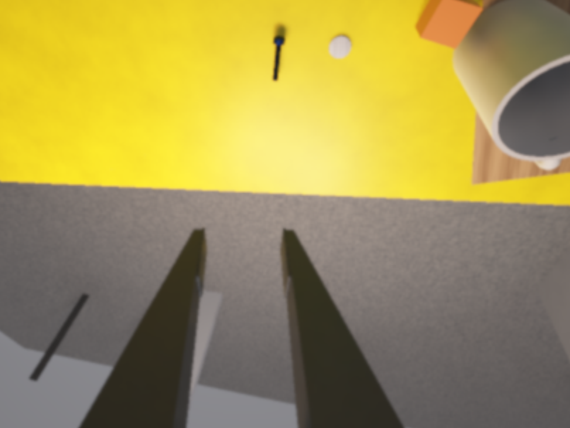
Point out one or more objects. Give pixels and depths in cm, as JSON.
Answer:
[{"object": "bolt", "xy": [277, 54], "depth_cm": 29.2}, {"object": "block", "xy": [447, 17], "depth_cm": 24.6}, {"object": "mug", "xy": [555, 97], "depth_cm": 25.8}, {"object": "coin", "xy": [340, 47], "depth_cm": 29.0}]

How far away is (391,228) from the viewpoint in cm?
161.9

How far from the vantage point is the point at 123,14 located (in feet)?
0.937

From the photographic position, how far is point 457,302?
1.974 metres

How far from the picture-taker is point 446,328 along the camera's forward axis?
86.13 inches

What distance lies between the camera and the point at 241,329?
8.850 feet

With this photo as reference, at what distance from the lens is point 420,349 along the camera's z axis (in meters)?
2.443

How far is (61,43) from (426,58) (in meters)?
0.362

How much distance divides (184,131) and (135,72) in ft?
0.267

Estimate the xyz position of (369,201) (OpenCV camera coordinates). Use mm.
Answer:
(363, -59, 1512)

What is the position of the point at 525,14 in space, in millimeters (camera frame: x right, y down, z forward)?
(156, -133, 232)

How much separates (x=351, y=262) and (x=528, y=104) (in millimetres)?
1624

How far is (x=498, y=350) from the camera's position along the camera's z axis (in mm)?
2289

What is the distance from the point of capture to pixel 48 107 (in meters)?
0.369

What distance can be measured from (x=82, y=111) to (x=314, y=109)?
0.283 metres
